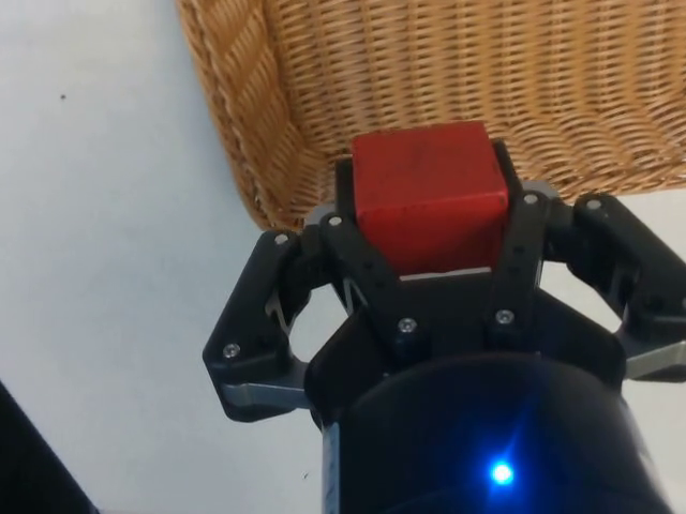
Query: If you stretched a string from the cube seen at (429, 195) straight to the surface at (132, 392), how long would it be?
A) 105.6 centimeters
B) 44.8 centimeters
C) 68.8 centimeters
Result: B)
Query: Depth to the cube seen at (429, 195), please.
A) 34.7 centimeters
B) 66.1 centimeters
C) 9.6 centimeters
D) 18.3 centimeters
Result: D)
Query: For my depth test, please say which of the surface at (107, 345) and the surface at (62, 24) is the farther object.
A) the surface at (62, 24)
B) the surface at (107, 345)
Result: B)
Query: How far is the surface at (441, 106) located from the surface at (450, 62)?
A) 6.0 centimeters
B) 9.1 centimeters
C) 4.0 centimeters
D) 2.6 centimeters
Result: D)
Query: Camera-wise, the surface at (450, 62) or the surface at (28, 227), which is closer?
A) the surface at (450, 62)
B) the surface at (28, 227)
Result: A)
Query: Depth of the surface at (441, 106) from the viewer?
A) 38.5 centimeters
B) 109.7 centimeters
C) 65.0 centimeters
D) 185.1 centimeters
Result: A)
